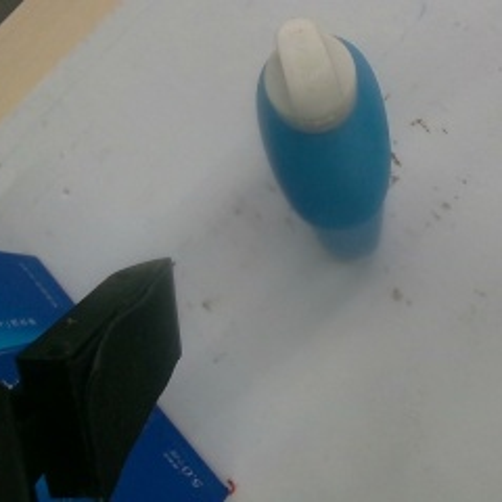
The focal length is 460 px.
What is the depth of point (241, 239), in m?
0.353
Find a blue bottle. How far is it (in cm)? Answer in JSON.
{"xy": [318, 99], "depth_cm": 15.7}
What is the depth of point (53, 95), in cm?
38.8
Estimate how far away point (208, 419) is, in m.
0.341
